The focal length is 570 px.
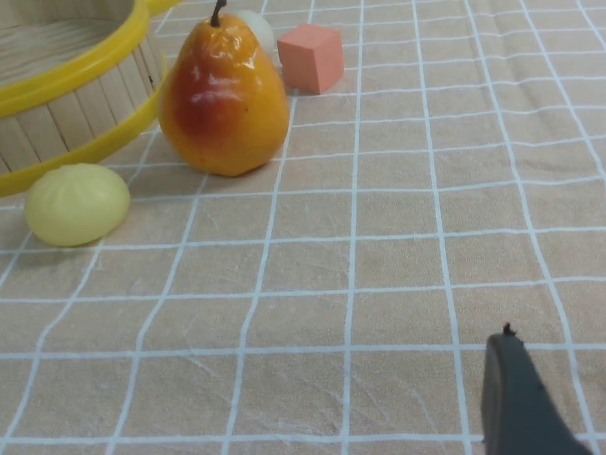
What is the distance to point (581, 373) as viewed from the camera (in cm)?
23.1

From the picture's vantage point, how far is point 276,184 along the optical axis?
0.36 metres

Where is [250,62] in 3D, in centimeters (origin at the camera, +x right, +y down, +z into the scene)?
(-2.9, -9.4, 33.3)

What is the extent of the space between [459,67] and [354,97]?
3.41 inches

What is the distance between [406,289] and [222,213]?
12.5cm

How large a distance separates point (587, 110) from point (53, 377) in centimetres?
35.1

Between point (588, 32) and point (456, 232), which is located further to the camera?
point (588, 32)

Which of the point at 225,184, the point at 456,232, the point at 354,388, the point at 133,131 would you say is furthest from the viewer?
the point at 133,131

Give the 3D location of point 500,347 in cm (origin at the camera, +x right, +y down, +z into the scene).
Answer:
(3.6, 2.2, 10.1)

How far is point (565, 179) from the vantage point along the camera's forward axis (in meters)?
0.33

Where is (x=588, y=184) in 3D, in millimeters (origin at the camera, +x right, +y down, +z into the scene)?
(163, -25, 319)

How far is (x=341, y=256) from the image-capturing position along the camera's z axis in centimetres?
30.4

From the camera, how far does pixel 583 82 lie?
1.303 feet

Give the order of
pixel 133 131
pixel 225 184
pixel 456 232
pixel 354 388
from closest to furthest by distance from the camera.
pixel 354 388 → pixel 456 232 → pixel 225 184 → pixel 133 131

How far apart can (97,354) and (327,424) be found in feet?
0.39

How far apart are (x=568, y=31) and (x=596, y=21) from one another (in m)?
0.03

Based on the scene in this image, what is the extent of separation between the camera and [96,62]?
1.254 feet

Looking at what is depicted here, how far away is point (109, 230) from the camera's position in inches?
13.47

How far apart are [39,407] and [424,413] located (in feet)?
0.55

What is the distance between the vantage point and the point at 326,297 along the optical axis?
283 millimetres

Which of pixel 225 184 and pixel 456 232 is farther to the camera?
pixel 225 184

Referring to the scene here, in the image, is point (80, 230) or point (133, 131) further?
point (133, 131)

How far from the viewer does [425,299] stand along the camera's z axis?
0.27 metres
